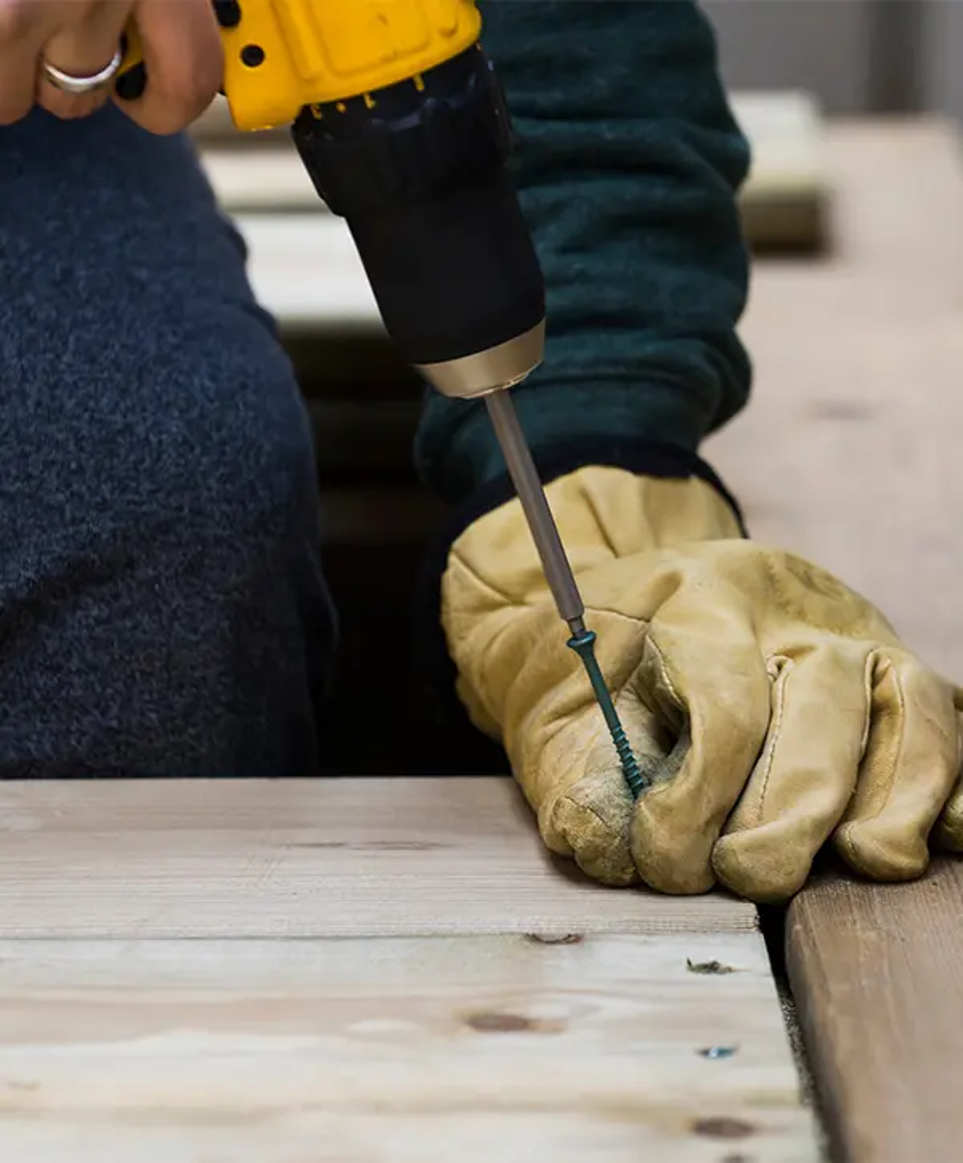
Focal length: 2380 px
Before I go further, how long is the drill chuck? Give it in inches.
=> about 4 inches
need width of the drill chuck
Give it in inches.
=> about 2 inches
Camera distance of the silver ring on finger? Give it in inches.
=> about 28 inches
